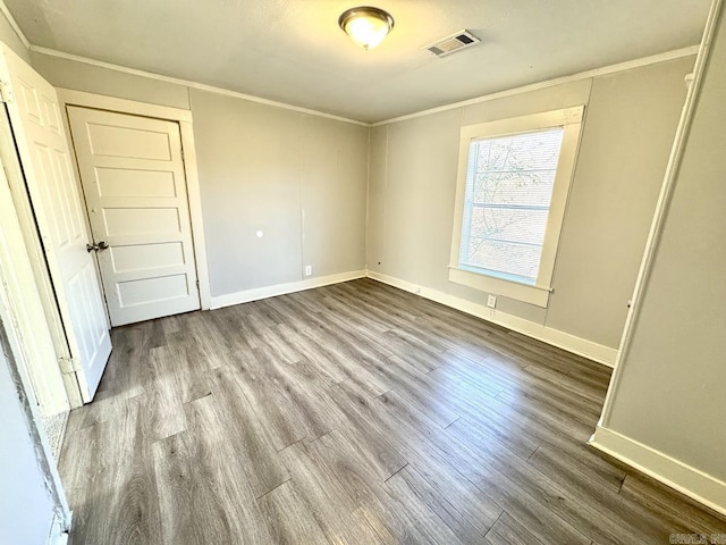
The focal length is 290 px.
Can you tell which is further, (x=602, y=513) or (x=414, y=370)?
(x=414, y=370)

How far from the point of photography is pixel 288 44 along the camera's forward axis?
2.09m

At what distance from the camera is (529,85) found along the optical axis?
9.05 ft

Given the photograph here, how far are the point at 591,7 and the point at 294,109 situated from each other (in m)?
3.07

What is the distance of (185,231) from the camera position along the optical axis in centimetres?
322

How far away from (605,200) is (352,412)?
8.78 ft

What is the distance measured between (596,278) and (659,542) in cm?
191

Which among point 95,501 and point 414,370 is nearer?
point 95,501

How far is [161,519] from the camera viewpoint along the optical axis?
127 cm

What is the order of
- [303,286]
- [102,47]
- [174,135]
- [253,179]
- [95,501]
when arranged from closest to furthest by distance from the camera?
[95,501] → [102,47] → [174,135] → [253,179] → [303,286]

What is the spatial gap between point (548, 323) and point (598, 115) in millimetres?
1890

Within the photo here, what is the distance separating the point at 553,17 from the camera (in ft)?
5.60

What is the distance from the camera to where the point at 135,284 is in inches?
119

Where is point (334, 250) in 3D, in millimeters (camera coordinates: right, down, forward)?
(-461, -352, 4598)

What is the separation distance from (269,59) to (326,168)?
1.86 meters

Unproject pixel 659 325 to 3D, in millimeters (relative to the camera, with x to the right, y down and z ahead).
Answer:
(1502, 267, 1461)

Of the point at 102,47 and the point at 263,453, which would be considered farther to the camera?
the point at 102,47

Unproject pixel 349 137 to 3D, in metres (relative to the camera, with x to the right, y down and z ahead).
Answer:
(-0.20, -2.02, 4.34)

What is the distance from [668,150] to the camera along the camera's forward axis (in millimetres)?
2104

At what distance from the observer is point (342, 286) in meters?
4.55

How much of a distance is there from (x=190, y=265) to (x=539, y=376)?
370 centimetres

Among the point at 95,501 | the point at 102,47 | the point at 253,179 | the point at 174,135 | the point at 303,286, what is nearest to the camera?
the point at 95,501

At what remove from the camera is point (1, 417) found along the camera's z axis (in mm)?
889
